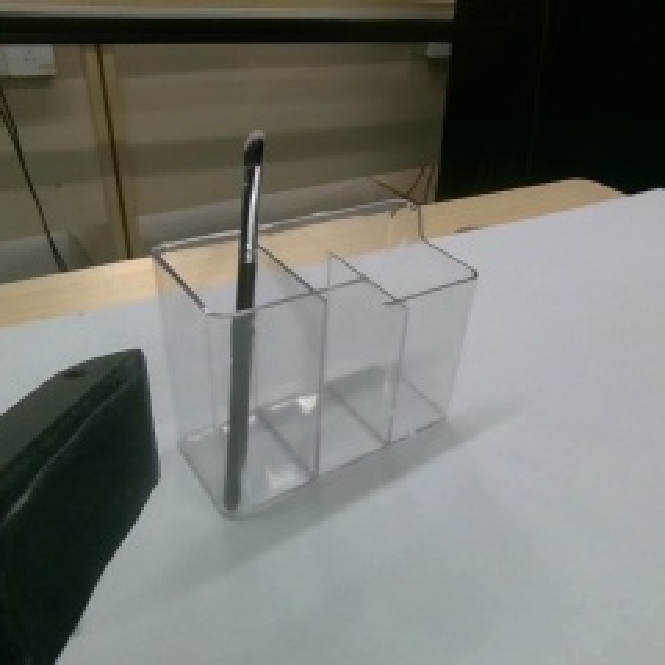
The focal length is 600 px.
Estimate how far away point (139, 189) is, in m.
1.431
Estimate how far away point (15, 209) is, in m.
1.270
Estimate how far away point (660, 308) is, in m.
0.436
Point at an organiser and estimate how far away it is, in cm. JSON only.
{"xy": [356, 320], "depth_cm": 23.1}
